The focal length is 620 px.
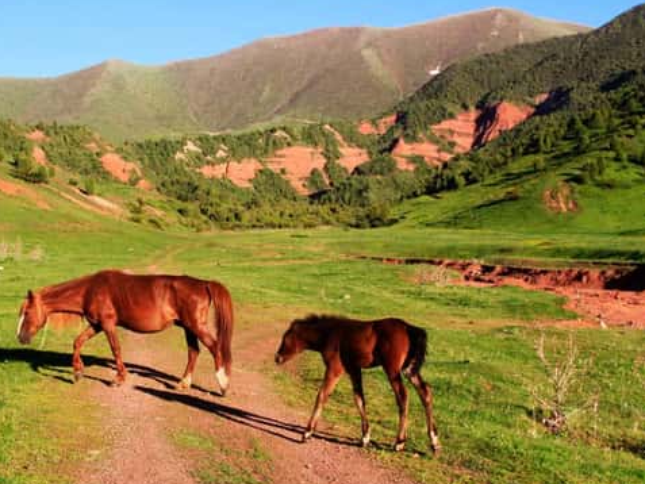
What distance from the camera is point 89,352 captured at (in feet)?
67.8

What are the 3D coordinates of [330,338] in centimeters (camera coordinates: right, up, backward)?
(16, -199, -1277)

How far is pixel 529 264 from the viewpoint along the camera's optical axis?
67973 millimetres

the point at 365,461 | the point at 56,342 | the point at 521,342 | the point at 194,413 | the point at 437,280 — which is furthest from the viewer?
the point at 437,280

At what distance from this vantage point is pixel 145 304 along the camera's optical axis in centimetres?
1563

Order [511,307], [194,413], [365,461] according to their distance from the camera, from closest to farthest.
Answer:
[365,461] < [194,413] < [511,307]

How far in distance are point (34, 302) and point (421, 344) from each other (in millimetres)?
10065

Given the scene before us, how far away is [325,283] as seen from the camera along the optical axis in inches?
2035

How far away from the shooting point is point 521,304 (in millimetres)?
43842

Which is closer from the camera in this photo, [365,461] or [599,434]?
[365,461]

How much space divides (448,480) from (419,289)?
128 feet

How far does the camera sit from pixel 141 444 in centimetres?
1193

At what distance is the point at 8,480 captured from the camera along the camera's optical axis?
31.2 feet

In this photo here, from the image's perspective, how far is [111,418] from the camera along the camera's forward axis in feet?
43.8

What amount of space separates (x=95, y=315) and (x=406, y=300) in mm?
30662

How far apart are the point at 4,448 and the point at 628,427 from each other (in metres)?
15.5

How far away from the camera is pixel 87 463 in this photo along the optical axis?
1081 centimetres

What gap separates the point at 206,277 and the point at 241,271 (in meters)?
9.73

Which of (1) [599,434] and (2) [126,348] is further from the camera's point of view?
(2) [126,348]

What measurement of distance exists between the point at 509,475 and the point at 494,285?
153ft

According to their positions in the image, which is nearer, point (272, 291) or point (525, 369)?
point (525, 369)

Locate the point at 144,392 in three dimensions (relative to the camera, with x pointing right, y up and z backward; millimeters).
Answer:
(-4564, -3856, -15658)

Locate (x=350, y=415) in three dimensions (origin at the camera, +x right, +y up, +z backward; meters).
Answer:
(0.68, -4.22, -15.13)
